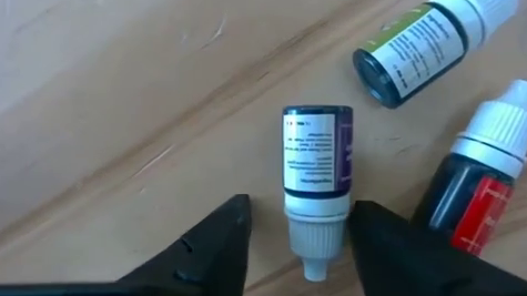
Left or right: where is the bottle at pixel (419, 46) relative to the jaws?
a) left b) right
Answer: b
